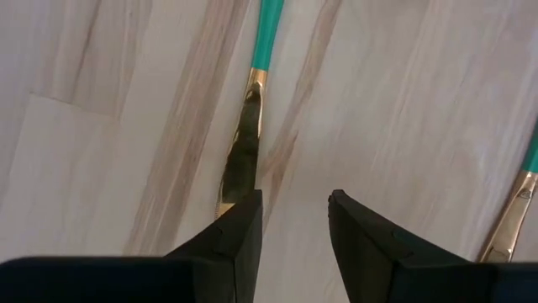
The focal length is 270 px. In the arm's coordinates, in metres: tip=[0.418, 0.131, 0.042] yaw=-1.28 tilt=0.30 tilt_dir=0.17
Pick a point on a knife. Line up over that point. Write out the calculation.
Knife: at (245, 144)
Going straight down, the gripper lands at: (285, 181)
Offset right in the picture ≈ -0.022 m
Offset up in the picture ≈ 0.020 m
Picture right, in the arm's axes = (cos(yaw), sin(yaw)) = (cos(-1.28), sin(-1.28)) = (0.287, -0.958)
Picture up, in the arm's axes = (-sin(yaw), cos(yaw)) = (0.958, 0.287)
Move = offset right × picture right + offset up × picture up = -0.022 × (0.287, -0.958) + 0.020 × (0.958, 0.287) = (0.013, 0.027) m
New position = tip + move = (0.418, 0.131) + (0.013, 0.027) = (0.431, 0.158) m
Length of the move = √(0.013² + 0.027²) = 0.030 m
Lined up already (within 0.02 m)? 0.030 ≥ 0.02, so no
